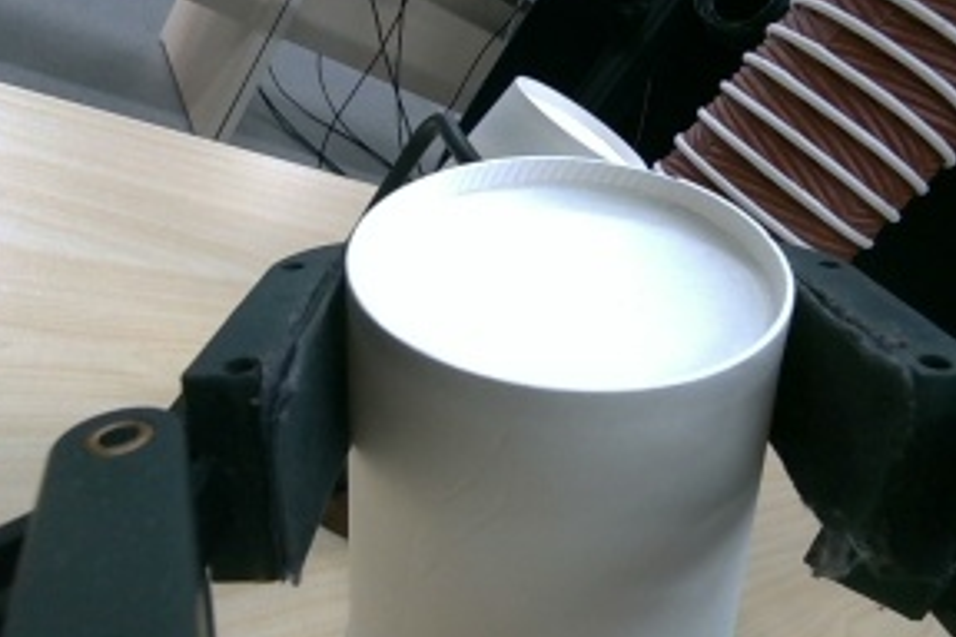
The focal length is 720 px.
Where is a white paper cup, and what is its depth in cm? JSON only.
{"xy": [569, 290], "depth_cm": 8.9}
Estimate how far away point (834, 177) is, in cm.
25.7
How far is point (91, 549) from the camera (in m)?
0.05
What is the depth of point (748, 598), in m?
0.35
